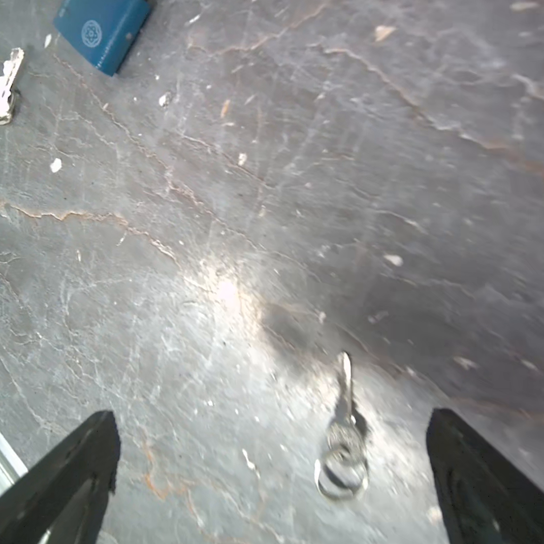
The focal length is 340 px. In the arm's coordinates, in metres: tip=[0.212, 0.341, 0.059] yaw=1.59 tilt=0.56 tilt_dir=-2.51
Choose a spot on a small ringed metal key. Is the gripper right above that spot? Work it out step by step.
Small ringed metal key: pixel (344, 403)
Going straight down, the gripper lands at: (309, 371)
Offset right in the image ≈ 0.014 m
Offset up in the image ≈ -0.010 m
Image right, in the arm's axes = (cos(yaw), sin(yaw)) = (cos(1.59), sin(1.59)) = (-0.019, 1.000)
Image up, in the arm's axes = (-sin(yaw), cos(yaw)) = (-1.000, -0.019)
Move = offset right × image right + offset up × image up = 0.014 × (-0.019, 1.000) + (-0.010) × (-1.000, -0.019) = (0.010, 0.014) m
New position = tip + move = (0.212, 0.341) + (0.010, 0.014) = (0.222, 0.355) m
Length of the move = √(0.010² + 0.014²) = 0.017 m
Lined up (within 0.02 m)? 0.017 < 0.02, so yes
